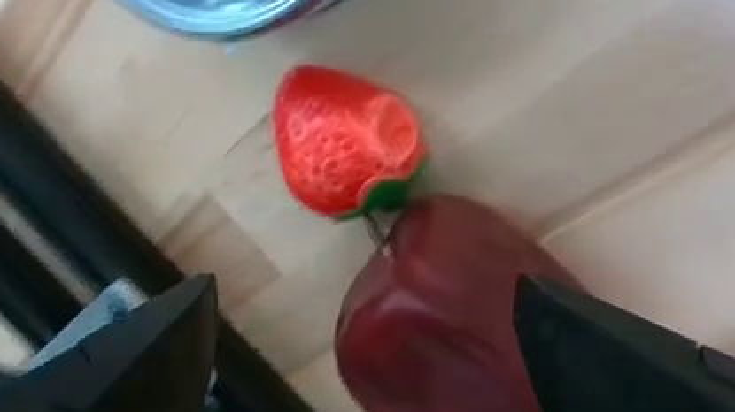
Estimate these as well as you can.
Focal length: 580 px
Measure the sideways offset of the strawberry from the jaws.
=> 0.003 m to the left.
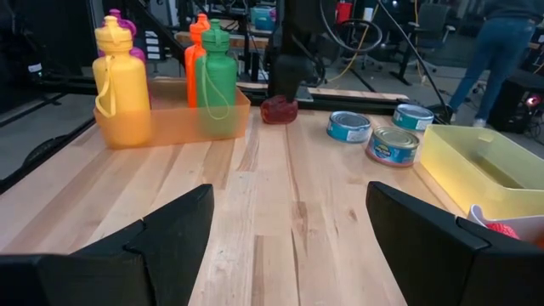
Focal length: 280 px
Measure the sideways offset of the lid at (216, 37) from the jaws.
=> 0.101 m to the left.
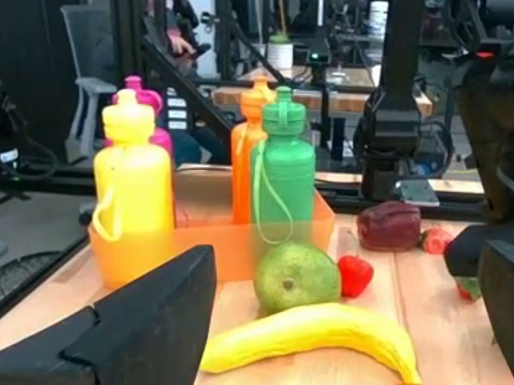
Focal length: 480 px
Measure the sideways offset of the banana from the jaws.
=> 0.008 m to the left.
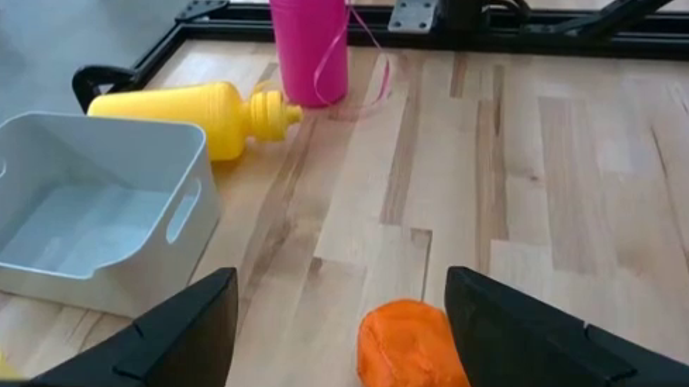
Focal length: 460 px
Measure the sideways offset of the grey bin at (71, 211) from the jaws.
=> 0.223 m to the left.
